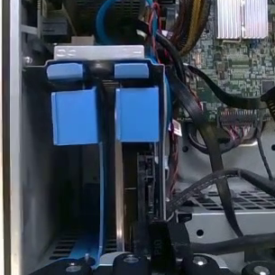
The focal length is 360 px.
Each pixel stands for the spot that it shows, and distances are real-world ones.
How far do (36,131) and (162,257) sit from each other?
99 millimetres

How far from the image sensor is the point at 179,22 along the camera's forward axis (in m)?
0.24

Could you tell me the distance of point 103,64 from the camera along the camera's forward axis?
6.86 inches

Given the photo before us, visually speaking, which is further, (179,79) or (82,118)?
(179,79)

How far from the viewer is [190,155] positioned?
1.050 feet

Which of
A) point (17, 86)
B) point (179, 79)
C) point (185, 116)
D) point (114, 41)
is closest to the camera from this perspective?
point (17, 86)

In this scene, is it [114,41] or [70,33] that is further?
[114,41]

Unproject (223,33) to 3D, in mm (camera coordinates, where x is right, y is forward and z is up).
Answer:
(73, 305, 89)

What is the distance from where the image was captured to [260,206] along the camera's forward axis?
25.1cm

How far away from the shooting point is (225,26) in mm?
304

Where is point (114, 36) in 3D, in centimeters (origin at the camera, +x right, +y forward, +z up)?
(-1.6, 24.3, 7.0)

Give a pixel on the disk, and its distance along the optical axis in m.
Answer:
(138, 115), 0.173 m

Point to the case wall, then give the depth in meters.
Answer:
[12,15], 0.158 meters

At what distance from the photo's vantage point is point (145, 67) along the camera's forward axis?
168mm

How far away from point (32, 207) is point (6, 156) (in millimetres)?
45

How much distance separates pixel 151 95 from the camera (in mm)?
173

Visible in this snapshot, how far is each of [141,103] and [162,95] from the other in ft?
0.04

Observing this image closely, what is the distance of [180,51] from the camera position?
0.25m
